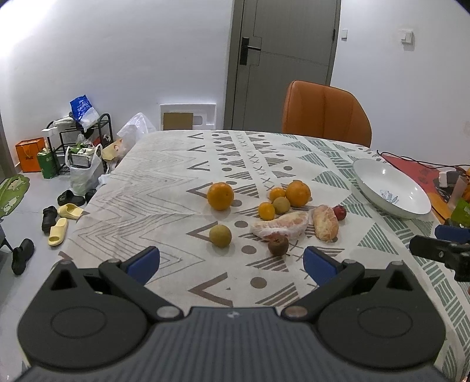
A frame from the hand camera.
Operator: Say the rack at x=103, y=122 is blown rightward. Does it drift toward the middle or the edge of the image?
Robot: the middle
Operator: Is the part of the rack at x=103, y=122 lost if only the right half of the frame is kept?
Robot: yes
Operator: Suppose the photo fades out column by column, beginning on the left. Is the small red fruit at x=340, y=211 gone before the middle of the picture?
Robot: no
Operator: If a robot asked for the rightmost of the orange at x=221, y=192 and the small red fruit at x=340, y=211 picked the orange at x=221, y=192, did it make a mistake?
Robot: yes
